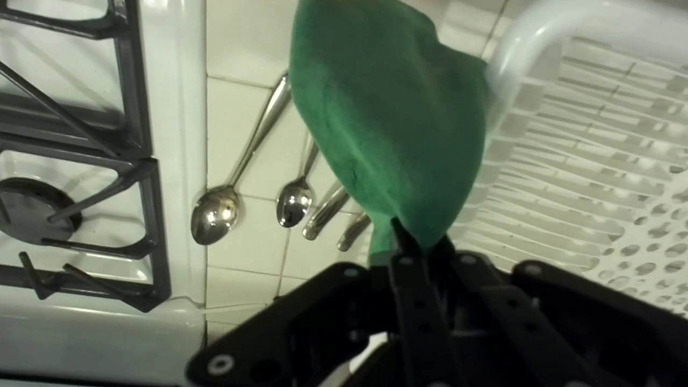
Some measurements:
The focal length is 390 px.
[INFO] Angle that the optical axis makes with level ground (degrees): 50 deg
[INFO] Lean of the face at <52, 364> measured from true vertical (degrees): 55 deg
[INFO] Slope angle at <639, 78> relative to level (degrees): 2 deg
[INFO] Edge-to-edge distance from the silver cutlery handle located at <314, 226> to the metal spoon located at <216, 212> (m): 0.066 metres
